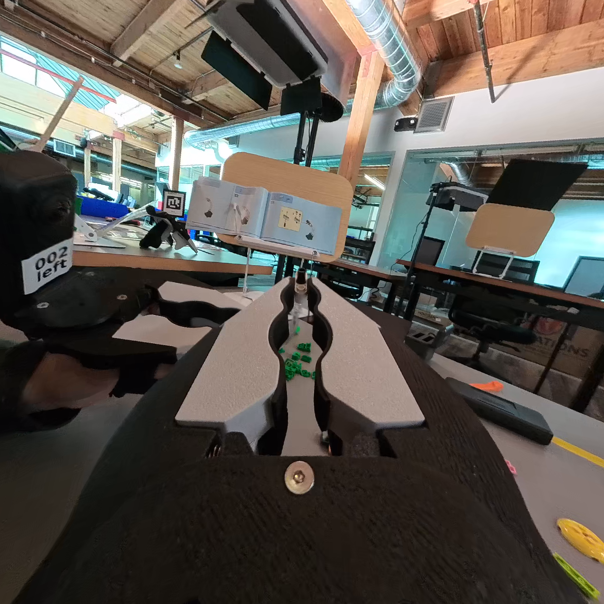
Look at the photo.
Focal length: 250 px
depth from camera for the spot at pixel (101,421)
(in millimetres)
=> 233
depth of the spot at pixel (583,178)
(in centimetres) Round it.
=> 276
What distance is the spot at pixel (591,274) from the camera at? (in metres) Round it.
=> 1.74
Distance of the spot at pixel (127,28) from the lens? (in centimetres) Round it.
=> 388
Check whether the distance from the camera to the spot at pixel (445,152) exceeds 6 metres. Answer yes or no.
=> No.
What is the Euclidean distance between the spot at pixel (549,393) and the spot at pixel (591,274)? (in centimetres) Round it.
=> 117
